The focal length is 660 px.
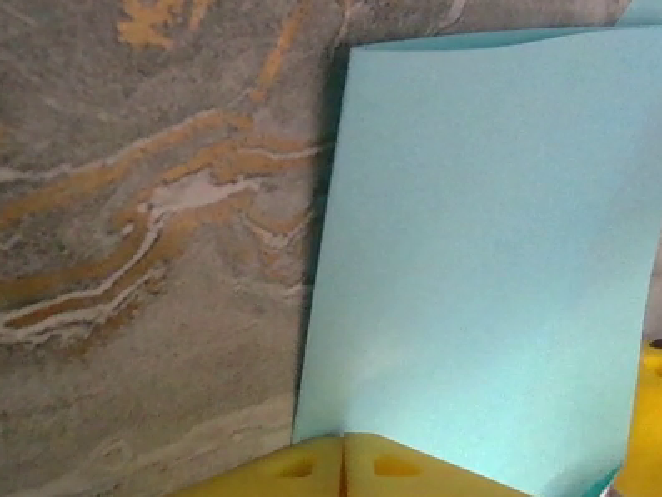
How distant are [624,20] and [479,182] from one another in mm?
43

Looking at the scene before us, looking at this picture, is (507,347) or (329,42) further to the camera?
(507,347)

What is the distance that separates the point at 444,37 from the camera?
0.074m

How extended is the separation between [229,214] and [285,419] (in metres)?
0.032

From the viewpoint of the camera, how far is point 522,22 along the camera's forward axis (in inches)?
3.34

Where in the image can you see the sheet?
(494, 257)

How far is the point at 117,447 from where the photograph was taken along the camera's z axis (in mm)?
65

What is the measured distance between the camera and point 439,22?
2.88 inches

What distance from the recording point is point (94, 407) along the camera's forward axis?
0.061 meters

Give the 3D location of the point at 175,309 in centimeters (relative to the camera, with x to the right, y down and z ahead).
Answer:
(-1.5, 0.6, 6.3)

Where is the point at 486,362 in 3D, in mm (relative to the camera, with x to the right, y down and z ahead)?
(26, 19, 111)

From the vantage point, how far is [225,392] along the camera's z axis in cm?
7.3

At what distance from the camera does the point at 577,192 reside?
4.36 inches

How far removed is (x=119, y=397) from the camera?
0.204 ft

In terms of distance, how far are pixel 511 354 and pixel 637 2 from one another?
63 mm

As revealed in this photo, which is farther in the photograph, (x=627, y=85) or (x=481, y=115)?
(x=627, y=85)

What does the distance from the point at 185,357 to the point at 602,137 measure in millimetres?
80

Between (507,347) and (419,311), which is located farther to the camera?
(507,347)
